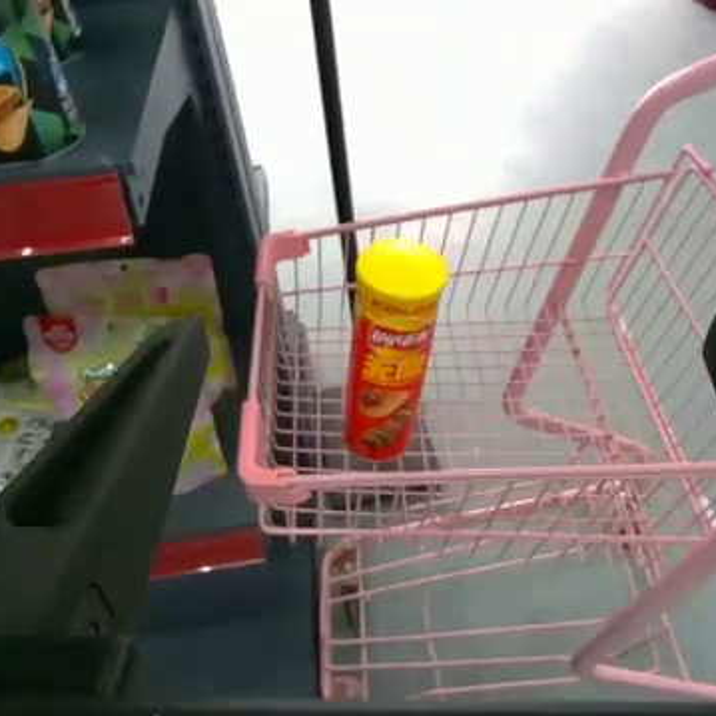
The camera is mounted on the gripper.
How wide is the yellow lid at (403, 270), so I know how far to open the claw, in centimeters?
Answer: Close to 7 centimeters.
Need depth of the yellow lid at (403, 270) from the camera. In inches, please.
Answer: The camera is 19 inches from the yellow lid at (403, 270).
